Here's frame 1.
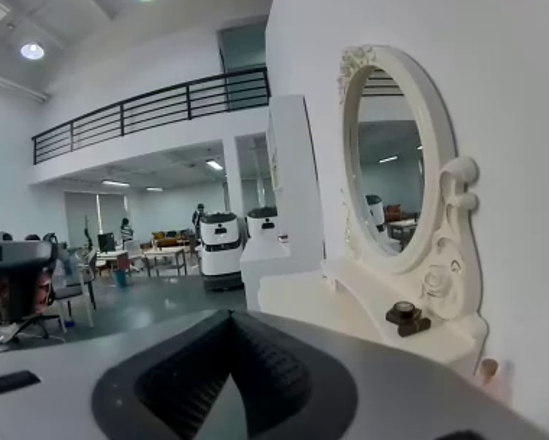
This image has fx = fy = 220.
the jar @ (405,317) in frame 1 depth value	47 centimetres
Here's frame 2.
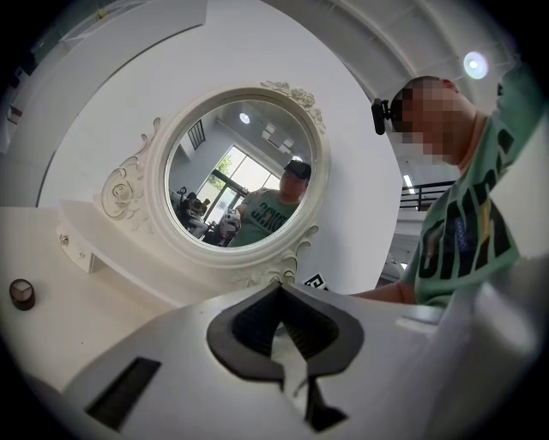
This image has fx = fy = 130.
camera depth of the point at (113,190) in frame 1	489 centimetres
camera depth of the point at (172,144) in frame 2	28 centimetres
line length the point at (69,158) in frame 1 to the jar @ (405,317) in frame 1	566 centimetres
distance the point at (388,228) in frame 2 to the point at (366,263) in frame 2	34 centimetres
